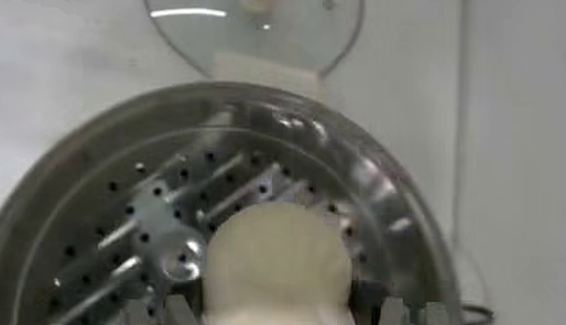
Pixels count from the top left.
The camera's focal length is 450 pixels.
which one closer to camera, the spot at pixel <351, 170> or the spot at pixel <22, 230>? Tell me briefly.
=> Looks like the spot at pixel <22, 230>.
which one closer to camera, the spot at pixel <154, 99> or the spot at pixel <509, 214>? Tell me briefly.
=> Looks like the spot at pixel <154, 99>.
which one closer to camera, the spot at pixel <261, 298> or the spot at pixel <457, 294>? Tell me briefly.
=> Looks like the spot at pixel <261, 298>.
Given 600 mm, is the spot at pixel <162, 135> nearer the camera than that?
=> yes
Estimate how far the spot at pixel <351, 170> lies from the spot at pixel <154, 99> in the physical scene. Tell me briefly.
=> Looks like 142 mm.
